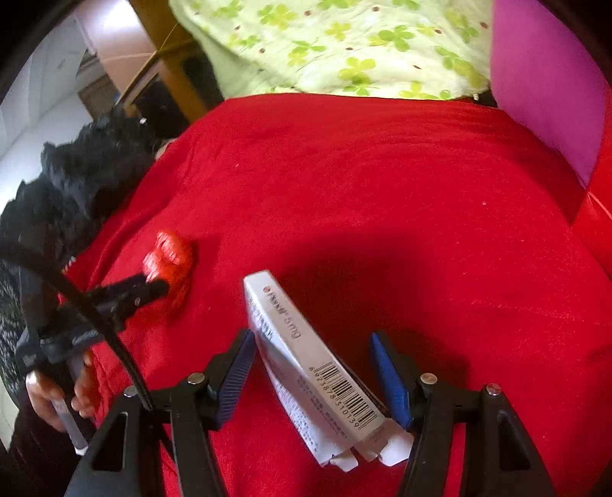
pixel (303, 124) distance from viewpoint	35 centimetres
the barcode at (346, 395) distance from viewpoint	8 centimetres
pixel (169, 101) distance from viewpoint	61 centimetres
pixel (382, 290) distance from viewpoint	14 centimetres
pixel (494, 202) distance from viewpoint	14 centimetres
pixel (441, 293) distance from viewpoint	12 centimetres
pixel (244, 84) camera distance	64 centimetres
